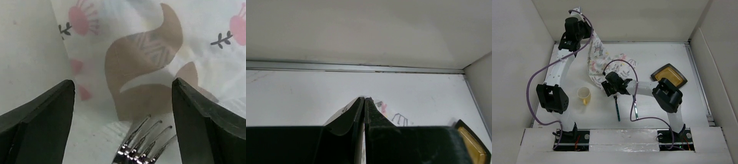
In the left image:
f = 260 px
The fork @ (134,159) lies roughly 5.6 cm from the fingertips.
